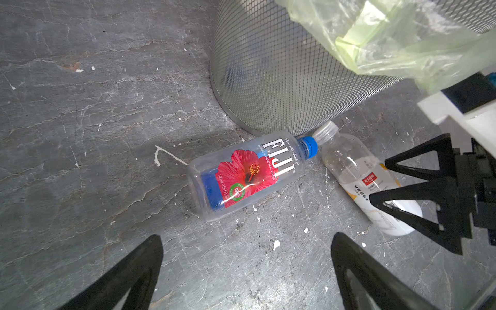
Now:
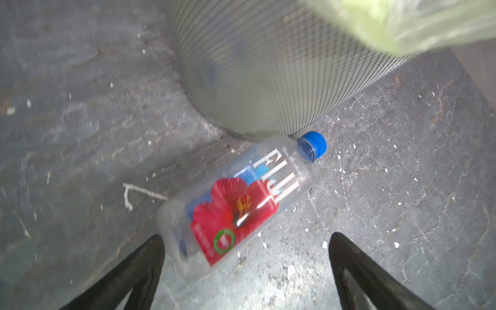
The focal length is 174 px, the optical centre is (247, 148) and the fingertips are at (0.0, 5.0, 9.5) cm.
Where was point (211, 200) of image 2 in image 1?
[231, 161]
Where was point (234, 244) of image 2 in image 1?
[244, 196]
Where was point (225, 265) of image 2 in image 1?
[225, 226]
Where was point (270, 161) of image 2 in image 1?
[276, 146]
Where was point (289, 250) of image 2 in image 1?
[277, 227]
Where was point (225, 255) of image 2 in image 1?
[236, 203]
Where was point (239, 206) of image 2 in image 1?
[251, 170]
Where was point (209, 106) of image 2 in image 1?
[231, 100]
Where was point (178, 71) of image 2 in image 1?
[209, 70]
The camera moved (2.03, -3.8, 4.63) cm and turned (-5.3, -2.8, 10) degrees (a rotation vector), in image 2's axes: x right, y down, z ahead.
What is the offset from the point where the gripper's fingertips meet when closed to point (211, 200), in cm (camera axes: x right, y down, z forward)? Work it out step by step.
Match in image 1: (231, 161)
Lens distortion: small
Corrected for the turn = (231, 161) rotated by (5.3, 2.8, -10) degrees = (241, 147)
Parallax in y = 147 - 200 = -53 px
Pixels from centre = 147 - 148 = -1 px
Depth = (focal length · move down - pixels from centre · move ahead) / parallax = (174 · (-3.8) - (-1) · 4.63) / (-53) = (-661.2 - (-4.63)) / (-53) = -656.57 / (-53) = 12.4 cm
Right of the camera ≈ -2.6 cm
Down from the camera ≈ 3.4 cm
Offset = (right, down, depth) - fingertips = (-2.6, 3.4, 12.4) - (0.0, 5.0, 9.5) = (-2.6, -1.6, 2.9) cm
Between the fingers? no
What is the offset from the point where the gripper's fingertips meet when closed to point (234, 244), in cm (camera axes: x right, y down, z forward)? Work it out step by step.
Match in image 1: (244, 196)
Lens distortion: small
Corrected for the turn = (244, 196) rotated by (5.3, 2.8, -10) degrees = (259, 178)
Parallax in y = 178 - 244 = -66 px
Pixels from centre = 178 - 148 = 30 px
Depth = (focal length · move down - pixels from centre · move ahead) / parallax = (174 · (-3.8) - 30 · 4.63) / (-66) = (-661.2 - 138.9) / (-66) = -800.1 / (-66) = 12.1 cm
Right of the camera ≈ -0.9 cm
Down from the camera ≈ 6.2 cm
Offset = (right, down, depth) - fingertips = (-0.9, 6.2, 12.1) - (0.0, 5.0, 9.5) = (-0.9, 1.2, 2.6) cm
Between the fingers? no
